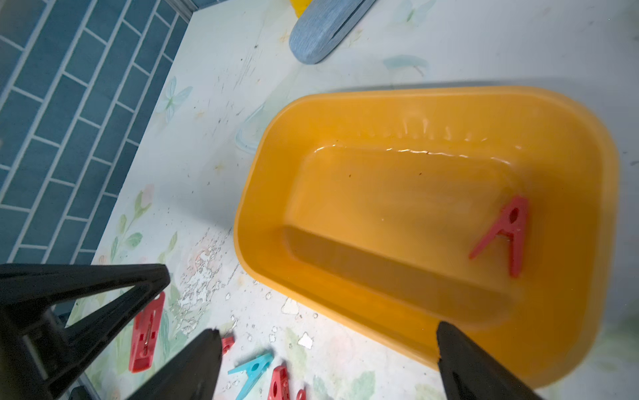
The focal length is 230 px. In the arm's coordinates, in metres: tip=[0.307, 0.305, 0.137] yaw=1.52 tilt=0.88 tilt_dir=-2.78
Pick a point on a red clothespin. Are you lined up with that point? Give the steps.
Red clothespin: at (509, 225)
Going straight down, the gripper lands at: (382, 310)
Offset right in the picture ≈ 0.099 m
Offset up in the picture ≈ 0.059 m
Picture right, in the arm's axes = (cos(yaw), sin(yaw)) = (cos(1.52), sin(1.52)) = (0.051, 0.999)
Picture up, in the arm's axes = (-sin(yaw), cos(yaw)) = (-0.999, 0.051)
Move = offset right · picture right + offset up · picture up = 0.099 · (0.051, 0.999) + 0.059 · (-0.999, 0.051) = (-0.054, 0.102) m
New position = tip + move = (0.307, 0.305) + (-0.054, 0.102) = (0.253, 0.407) m
Length of the move = √((-0.054)² + 0.102²) = 0.115 m
Lined up (within 0.02 m)? 0.115 ≥ 0.02, so no
